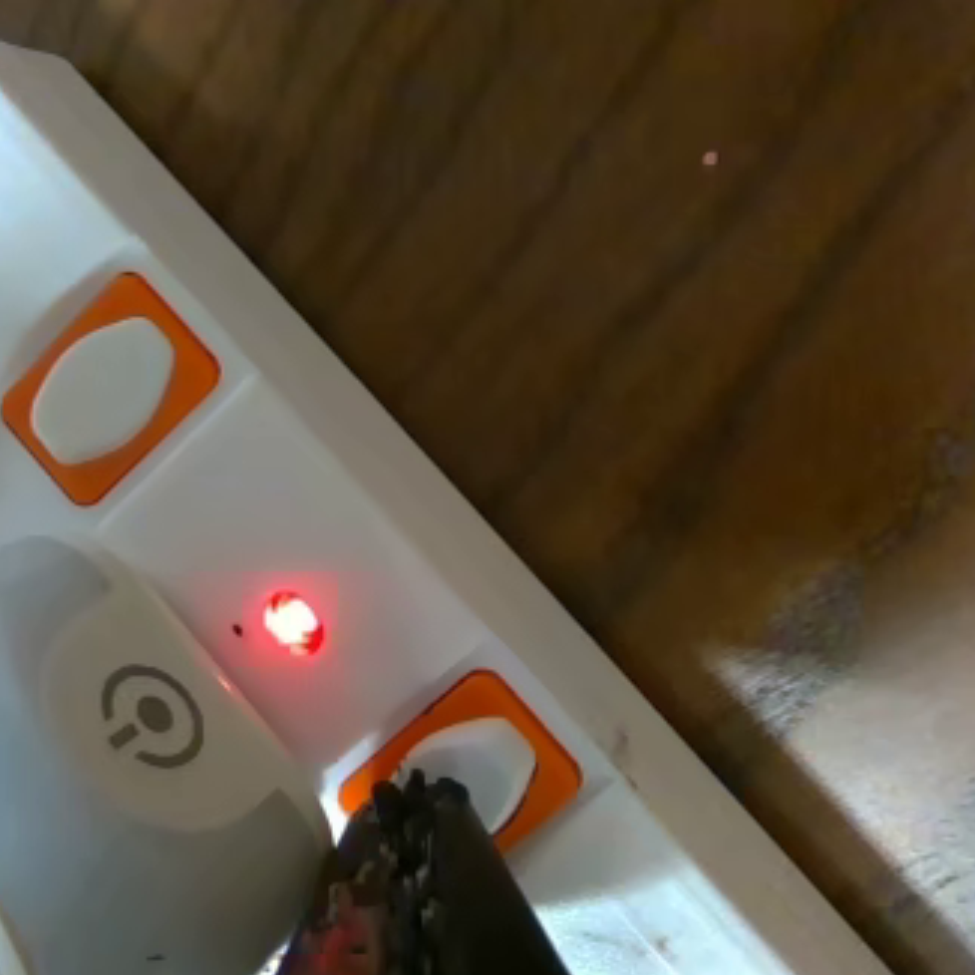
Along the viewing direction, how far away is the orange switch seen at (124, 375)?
Around 10.0 cm.

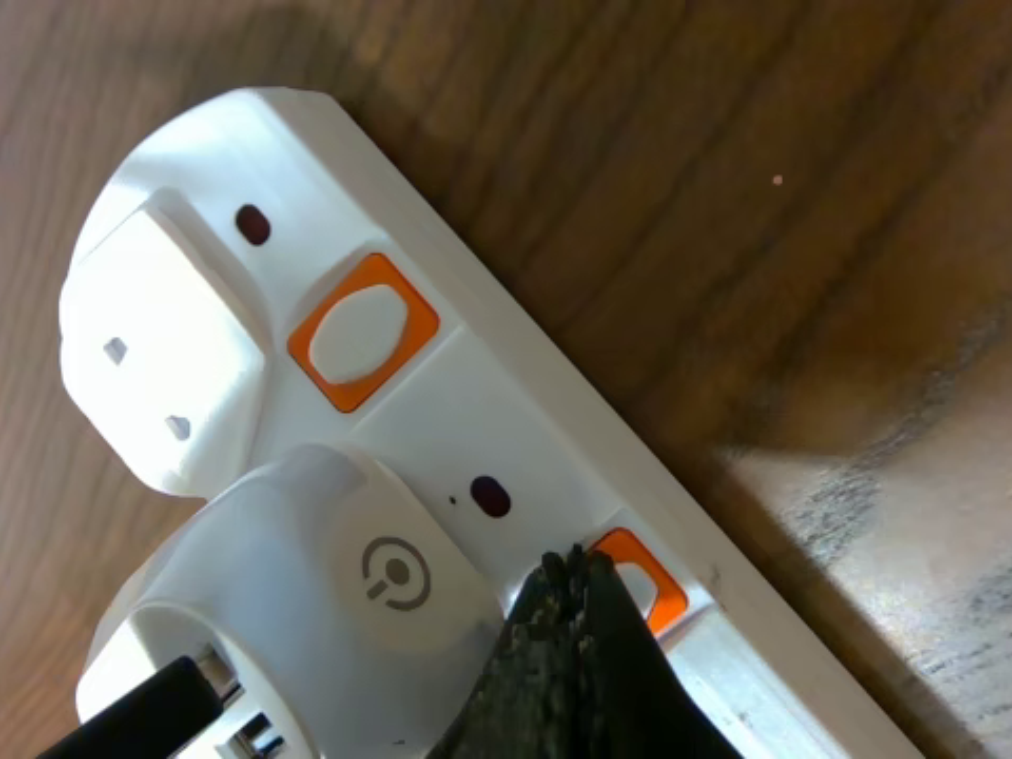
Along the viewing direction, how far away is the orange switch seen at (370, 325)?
Around 10.2 cm.

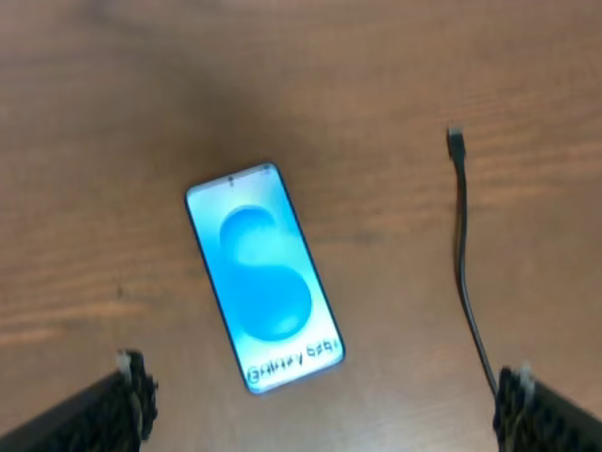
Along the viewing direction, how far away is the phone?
Around 31.7 cm.

